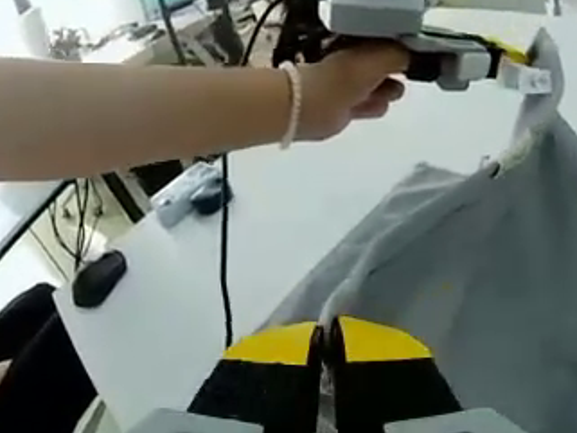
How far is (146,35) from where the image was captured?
2153 mm

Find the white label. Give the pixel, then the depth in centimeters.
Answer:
(538, 78), 24.1 centimeters

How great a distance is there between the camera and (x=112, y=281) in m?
0.467

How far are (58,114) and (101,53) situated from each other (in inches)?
107.66

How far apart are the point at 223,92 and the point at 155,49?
6.537 feet

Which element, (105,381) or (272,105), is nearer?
(272,105)

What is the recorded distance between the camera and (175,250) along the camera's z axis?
1.621ft

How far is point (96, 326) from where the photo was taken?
1.398ft

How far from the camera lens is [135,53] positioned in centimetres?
183.1

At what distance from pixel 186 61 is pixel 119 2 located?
3148 millimetres

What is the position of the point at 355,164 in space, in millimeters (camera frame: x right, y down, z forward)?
(92, -72, 518)

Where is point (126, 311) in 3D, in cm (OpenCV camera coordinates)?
(-19.9, 12.4, 43.4)

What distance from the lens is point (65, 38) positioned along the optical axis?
97.37 inches

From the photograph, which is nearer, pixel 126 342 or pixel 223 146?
pixel 223 146

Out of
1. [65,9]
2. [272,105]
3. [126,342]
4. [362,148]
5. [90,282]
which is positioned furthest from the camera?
[65,9]

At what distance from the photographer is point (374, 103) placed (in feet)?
0.913

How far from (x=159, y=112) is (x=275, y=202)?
0.319 meters

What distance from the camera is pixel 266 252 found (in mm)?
445

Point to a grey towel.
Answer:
(529, 272)
